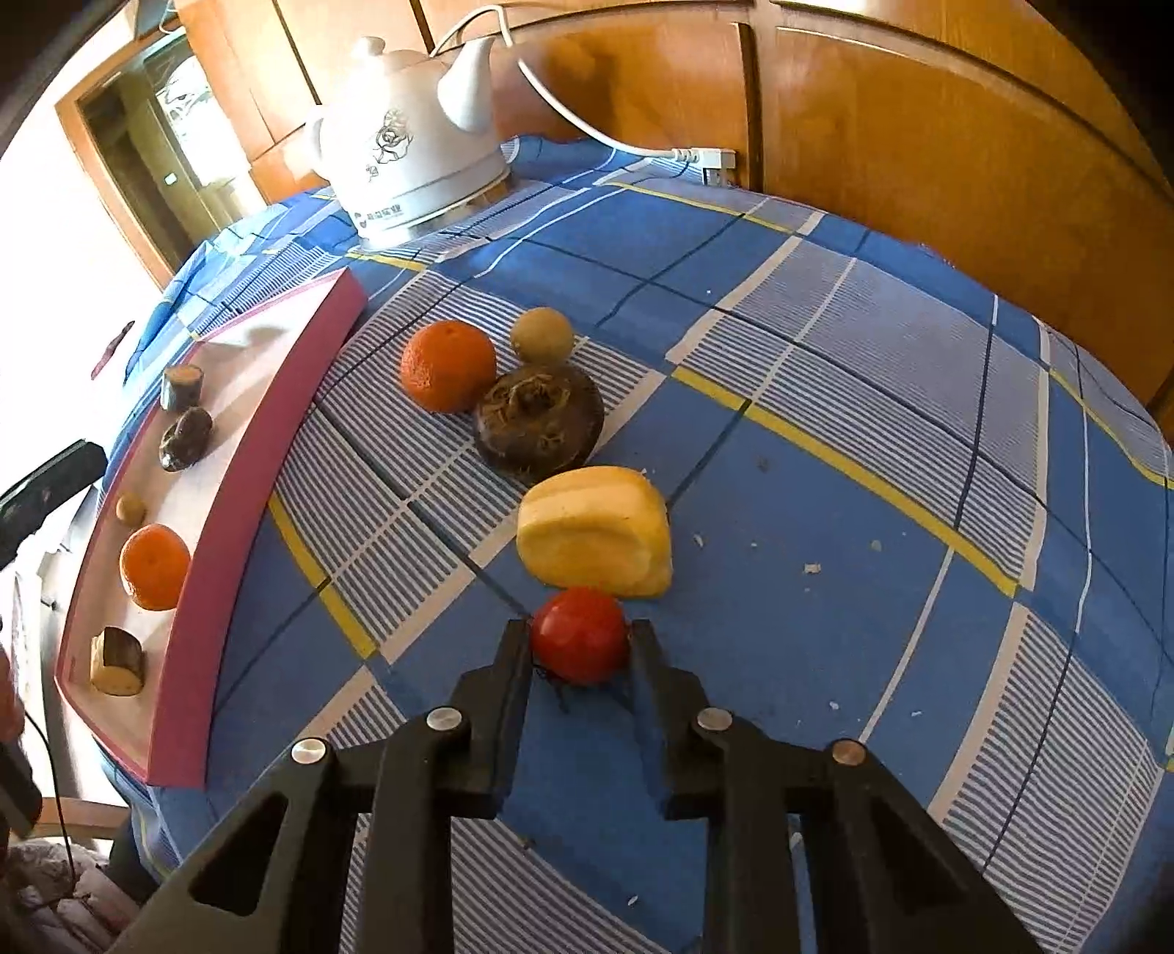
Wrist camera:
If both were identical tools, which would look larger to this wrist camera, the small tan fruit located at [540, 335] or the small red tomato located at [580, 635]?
the small red tomato
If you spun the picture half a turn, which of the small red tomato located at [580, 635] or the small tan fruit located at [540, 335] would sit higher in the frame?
the small red tomato
